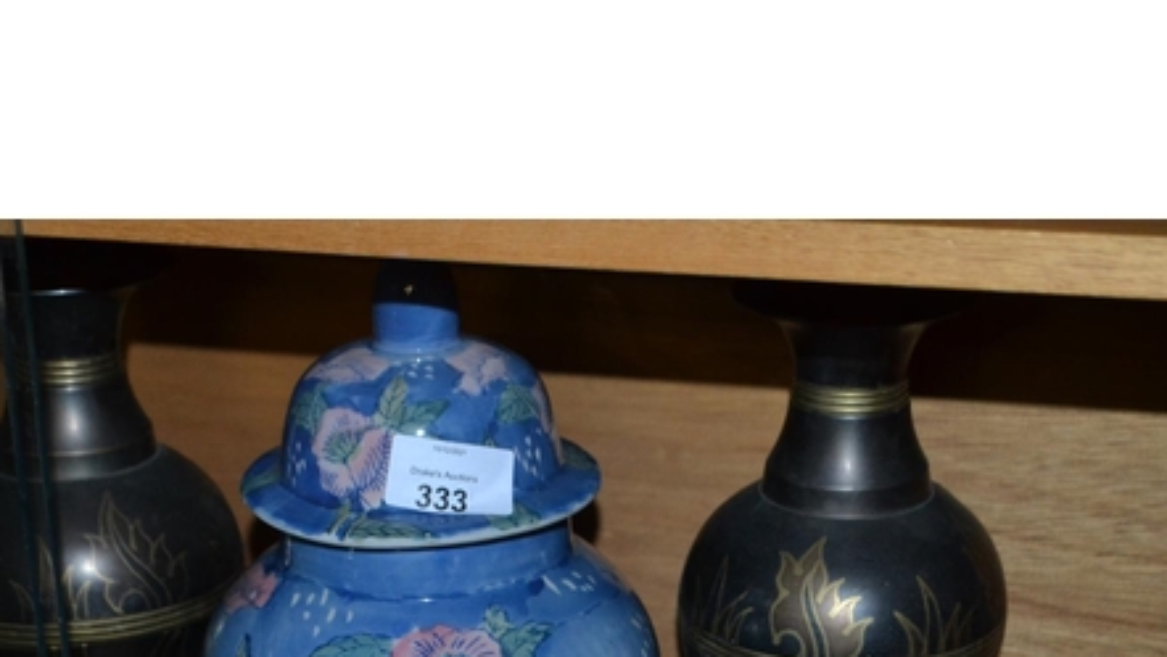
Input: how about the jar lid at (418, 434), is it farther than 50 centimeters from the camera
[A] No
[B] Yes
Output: [B] Yes
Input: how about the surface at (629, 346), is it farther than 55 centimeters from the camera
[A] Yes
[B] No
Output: [A] Yes
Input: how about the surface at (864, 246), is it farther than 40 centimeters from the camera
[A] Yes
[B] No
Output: [A] Yes
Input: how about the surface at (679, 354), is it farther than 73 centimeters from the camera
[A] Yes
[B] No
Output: [A] Yes
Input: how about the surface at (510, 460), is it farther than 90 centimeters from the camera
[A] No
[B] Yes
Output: [B] Yes
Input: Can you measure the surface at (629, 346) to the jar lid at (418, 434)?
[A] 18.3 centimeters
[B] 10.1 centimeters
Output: [A] 18.3 centimeters
